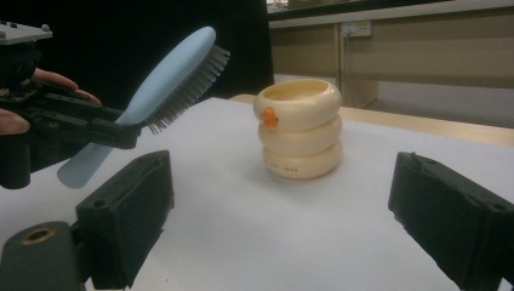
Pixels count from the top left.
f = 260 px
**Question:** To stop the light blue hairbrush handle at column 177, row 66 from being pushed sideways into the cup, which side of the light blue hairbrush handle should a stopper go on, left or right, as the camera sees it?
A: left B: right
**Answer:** B: right

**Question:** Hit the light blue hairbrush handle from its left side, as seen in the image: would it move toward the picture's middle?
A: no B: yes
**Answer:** B: yes

